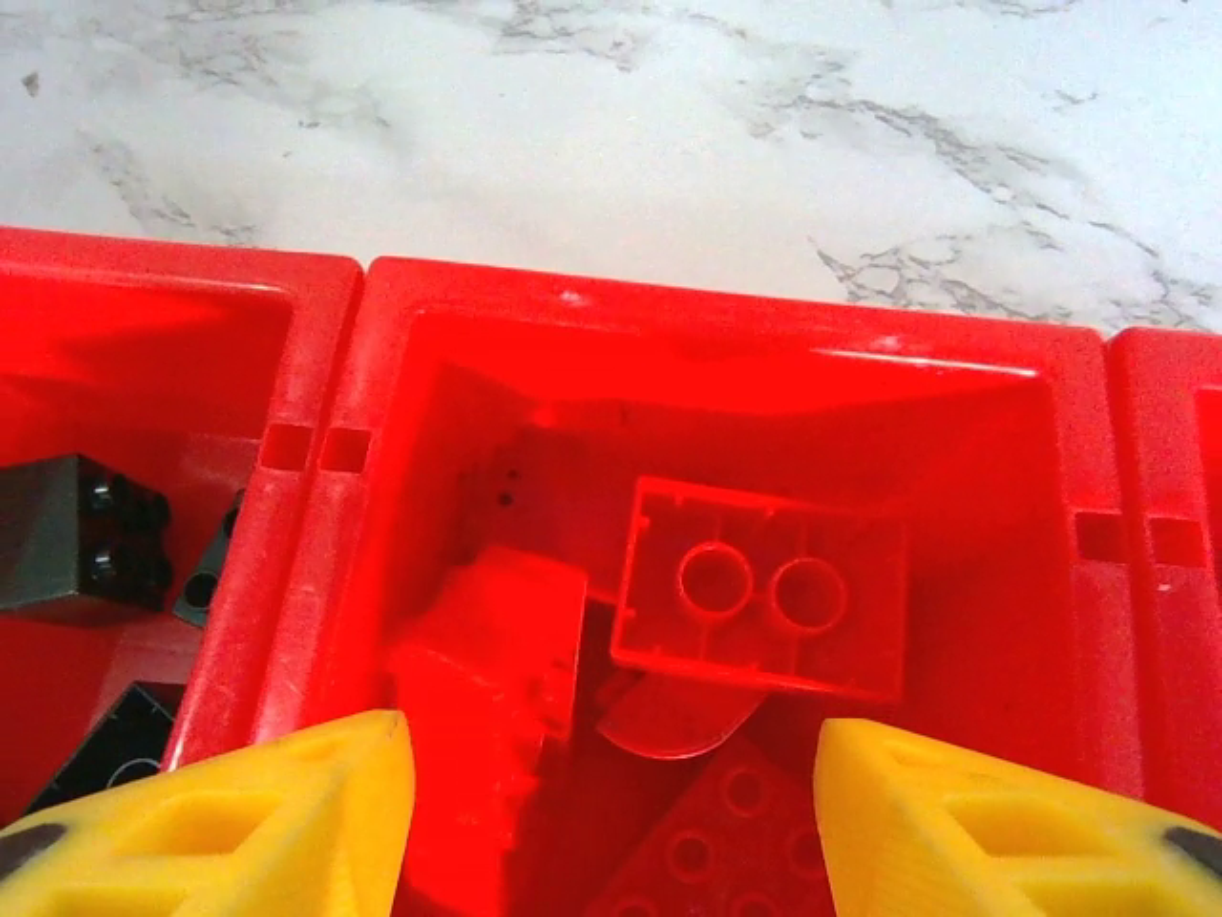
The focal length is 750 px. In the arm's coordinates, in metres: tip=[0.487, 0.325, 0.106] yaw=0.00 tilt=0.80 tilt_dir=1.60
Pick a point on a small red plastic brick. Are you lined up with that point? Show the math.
Small red plastic brick: at (753, 591)
Going straight down, the gripper lands at: (626, 756)
Gap right in the image ≈ 0.023 m
Gap up in the image ≈ 0.026 m
Image right, in the arm's axes = (cos(yaw), sin(yaw)) = (cos(0.00), sin(0.00)) = (1.000, 0.000)
Image up, in the arm's axes = (-sin(yaw), cos(yaw)) = (0.000, 1.000)
Move = gap right * image right + gap up * image up = 0.023 * (1.000, 0.000) + 0.026 * (0.000, 1.000) = (0.023, 0.026) m
New position = tip + move = (0.487, 0.325) + (0.023, 0.026) = (0.510, 0.351) m
Length of the move = sqrt(0.023^2 + 0.026^2) = 0.035 m
Lined up (within 0.02 m)? 0.035 >= 0.02, so no
